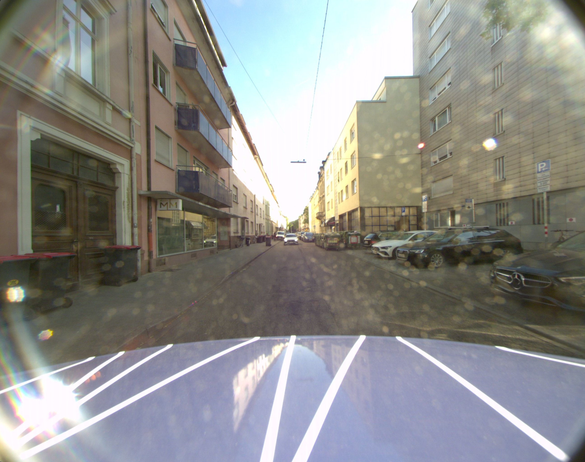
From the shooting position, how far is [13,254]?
12.3 feet

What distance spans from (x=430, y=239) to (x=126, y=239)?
460 inches

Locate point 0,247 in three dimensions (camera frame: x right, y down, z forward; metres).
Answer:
(-5.11, 0.24, 3.58)

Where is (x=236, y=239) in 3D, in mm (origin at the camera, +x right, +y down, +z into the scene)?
(-5137, 545, 18341)

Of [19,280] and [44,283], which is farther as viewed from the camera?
[44,283]

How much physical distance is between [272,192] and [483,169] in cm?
4315

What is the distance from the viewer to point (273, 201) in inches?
2197

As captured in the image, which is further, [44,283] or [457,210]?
[457,210]

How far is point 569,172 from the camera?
359 inches

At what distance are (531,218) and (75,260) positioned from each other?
18.7 meters

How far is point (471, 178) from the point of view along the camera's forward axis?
557 inches

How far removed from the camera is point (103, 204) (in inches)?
226

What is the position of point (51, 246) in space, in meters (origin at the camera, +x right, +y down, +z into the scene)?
(-5.30, 0.28, 4.49)

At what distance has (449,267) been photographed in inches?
329

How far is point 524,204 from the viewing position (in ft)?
36.1

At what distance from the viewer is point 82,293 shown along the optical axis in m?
5.07

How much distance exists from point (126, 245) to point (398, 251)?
9898 mm

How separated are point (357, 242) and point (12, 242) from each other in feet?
53.6

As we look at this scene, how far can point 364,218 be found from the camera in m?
19.5

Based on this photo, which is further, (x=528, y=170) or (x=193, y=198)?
(x=528, y=170)

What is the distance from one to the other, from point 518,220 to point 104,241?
1857 cm

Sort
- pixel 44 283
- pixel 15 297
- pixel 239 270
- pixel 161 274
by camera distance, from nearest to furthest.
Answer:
1. pixel 15 297
2. pixel 44 283
3. pixel 161 274
4. pixel 239 270

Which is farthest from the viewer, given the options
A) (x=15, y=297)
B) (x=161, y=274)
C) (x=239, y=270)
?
(x=239, y=270)
